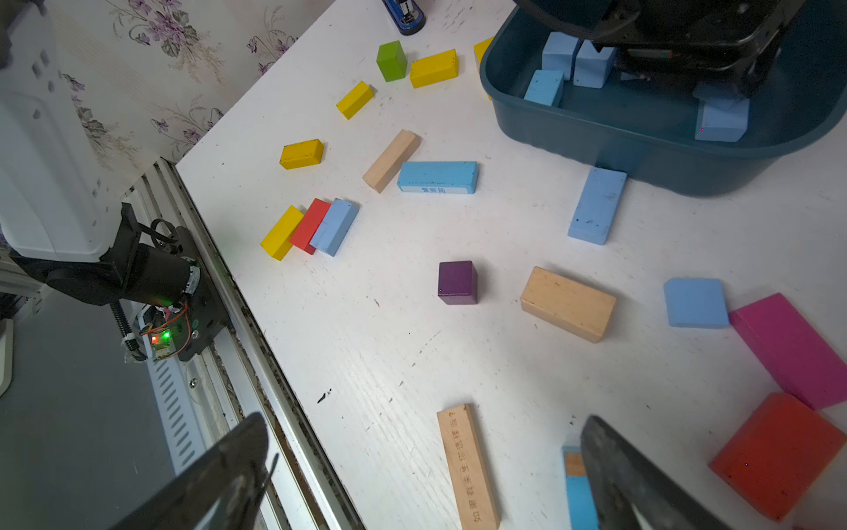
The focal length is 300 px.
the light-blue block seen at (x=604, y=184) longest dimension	6.3 cm
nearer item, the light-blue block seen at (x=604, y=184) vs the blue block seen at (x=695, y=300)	the blue block
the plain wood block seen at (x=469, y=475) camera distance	21.4 cm
